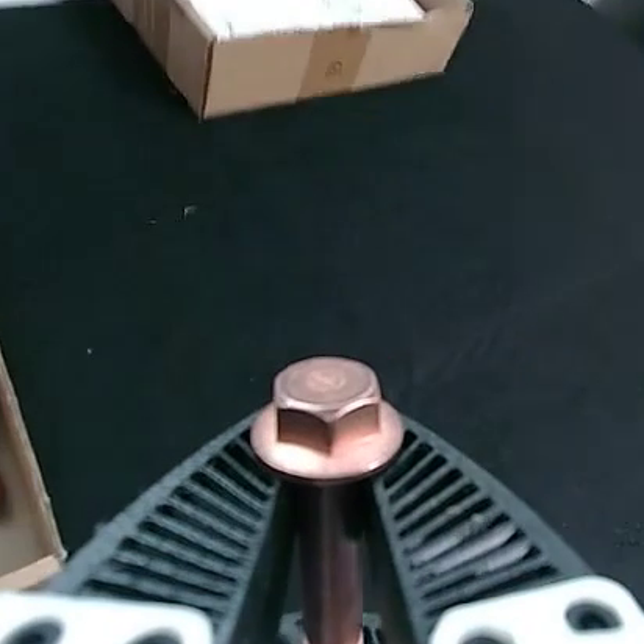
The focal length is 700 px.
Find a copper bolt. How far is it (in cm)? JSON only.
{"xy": [327, 433], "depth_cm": 9.8}
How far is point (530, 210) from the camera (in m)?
0.433
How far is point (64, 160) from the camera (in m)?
0.345
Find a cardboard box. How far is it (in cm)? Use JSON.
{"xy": [227, 77], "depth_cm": 37.8}
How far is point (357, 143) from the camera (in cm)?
42.2
